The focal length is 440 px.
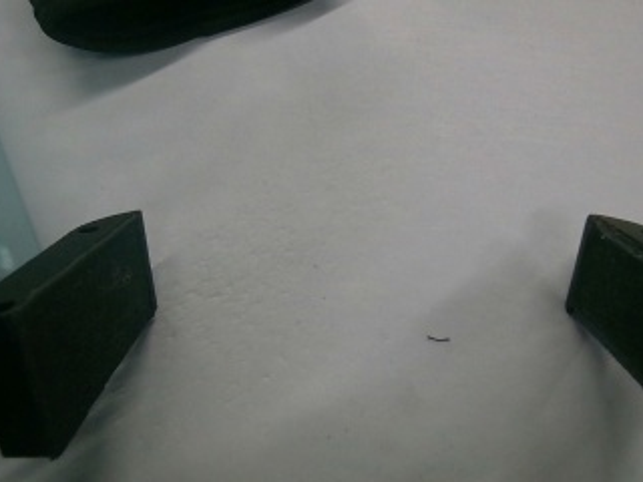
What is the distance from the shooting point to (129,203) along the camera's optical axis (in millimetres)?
110

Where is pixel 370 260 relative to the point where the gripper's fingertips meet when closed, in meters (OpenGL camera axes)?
(-0.001, -0.002, 0.008)

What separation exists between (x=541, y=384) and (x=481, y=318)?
0.018 metres

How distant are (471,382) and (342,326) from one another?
0.030 m

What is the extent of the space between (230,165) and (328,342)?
2.06 inches

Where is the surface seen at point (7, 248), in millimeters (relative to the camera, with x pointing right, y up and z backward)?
(-60, -1, -85)

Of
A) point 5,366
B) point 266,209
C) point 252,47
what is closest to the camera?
point 5,366

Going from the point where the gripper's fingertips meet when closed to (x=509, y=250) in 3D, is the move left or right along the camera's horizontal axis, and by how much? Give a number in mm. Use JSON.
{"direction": "right", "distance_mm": 32}

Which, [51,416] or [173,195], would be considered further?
[173,195]

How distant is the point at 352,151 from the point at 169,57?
63 mm

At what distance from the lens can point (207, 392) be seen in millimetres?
91

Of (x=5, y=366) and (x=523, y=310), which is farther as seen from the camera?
(x=523, y=310)

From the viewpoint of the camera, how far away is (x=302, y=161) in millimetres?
114

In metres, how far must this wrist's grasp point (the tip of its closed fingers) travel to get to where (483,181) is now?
0.034

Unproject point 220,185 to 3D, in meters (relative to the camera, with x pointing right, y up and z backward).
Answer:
(-0.026, 0.014, -0.111)

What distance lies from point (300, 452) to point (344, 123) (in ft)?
0.269

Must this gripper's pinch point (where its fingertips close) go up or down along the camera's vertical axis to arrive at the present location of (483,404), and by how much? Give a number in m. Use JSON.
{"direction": "down", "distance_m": 0.032}

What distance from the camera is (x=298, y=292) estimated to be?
10.0cm

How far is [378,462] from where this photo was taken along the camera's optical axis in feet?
0.278

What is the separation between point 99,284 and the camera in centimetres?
7.2

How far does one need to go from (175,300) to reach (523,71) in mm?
117

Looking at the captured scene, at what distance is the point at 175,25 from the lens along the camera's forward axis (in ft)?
0.420

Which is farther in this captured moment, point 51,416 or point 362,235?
point 362,235

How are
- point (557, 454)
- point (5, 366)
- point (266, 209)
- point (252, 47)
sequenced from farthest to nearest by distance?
1. point (252, 47)
2. point (266, 209)
3. point (557, 454)
4. point (5, 366)

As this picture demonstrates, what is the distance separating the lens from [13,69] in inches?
5.01

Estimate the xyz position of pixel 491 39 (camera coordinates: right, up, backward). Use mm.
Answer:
(53, 63, -133)

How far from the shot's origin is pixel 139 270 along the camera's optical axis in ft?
0.274
